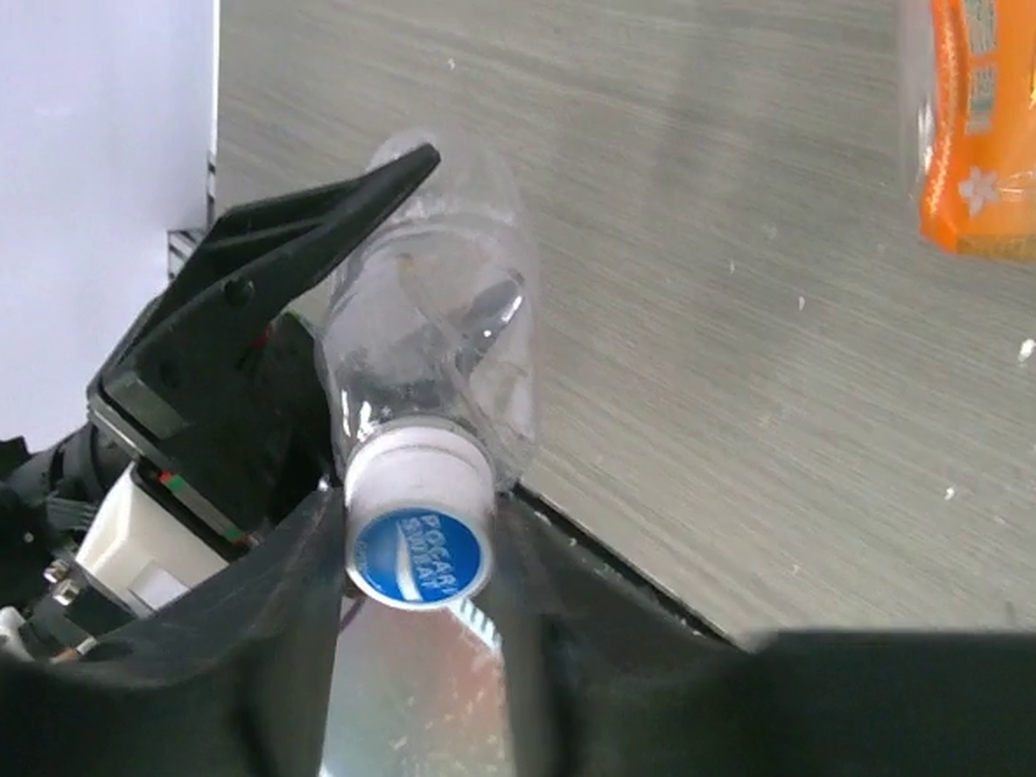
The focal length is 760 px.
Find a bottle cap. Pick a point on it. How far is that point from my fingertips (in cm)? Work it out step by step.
Where the fingertips would meet: pixel (416, 509), depth ≈ 14.9 cm
Bottle cap: pixel (419, 474), depth ≈ 14.5 cm
Ahead = object depth - fingertip depth = 14.5 - 14.9 = -0.4 cm
Right of the fingertips ≈ 0.1 cm
Down from the fingertips ≈ -0.7 cm
Total distance = sqrt(ahead^2 + right^2 + down^2) = sqrt((-0.4)^2 + 0.1^2 + (-0.7)^2) = 0.8 cm
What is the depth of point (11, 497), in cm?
23.8
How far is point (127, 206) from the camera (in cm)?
70.8
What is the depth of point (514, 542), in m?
0.114
